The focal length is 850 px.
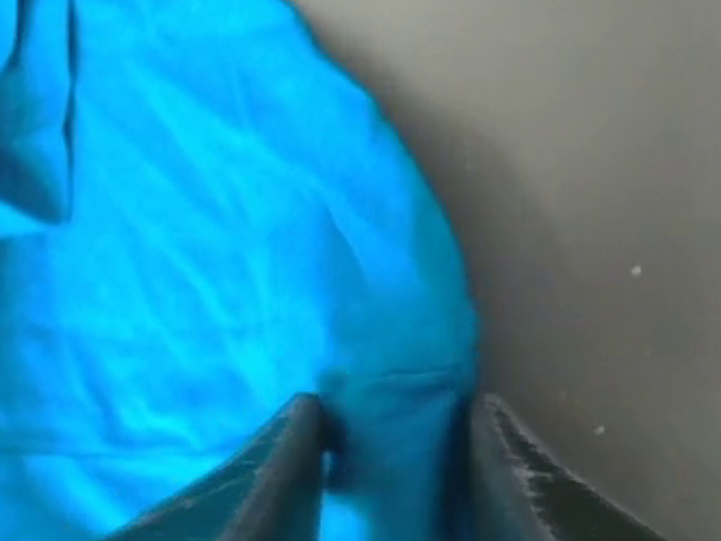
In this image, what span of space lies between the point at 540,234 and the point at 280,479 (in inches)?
2.61

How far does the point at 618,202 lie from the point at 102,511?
12.9cm

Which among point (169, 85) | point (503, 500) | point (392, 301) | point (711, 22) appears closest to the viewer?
point (503, 500)

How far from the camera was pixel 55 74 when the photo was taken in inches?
7.39

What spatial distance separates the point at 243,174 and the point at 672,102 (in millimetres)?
79

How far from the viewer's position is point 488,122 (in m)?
0.146

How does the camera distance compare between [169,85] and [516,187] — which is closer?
[516,187]

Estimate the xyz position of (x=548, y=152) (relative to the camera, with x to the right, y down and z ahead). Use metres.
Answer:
(0.032, -0.020, 0.141)

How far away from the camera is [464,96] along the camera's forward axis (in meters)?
0.148

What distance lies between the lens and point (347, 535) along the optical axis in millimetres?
151

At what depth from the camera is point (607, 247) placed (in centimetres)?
13.8

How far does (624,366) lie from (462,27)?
0.211ft

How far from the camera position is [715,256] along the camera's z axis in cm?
13.0

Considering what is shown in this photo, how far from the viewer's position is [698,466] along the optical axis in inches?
5.30

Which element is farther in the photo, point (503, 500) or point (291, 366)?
point (291, 366)

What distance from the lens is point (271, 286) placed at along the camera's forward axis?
0.164 meters

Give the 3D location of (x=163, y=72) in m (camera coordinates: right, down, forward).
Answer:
(-0.039, -0.040, 0.174)

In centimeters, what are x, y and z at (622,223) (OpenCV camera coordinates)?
(4.3, -0.8, 13.7)

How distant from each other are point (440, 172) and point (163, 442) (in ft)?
0.272

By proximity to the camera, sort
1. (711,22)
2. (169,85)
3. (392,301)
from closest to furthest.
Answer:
1. (711,22)
2. (392,301)
3. (169,85)

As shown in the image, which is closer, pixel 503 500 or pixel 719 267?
pixel 503 500

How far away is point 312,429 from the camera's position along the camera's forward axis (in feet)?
0.413

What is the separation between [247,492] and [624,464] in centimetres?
7.3
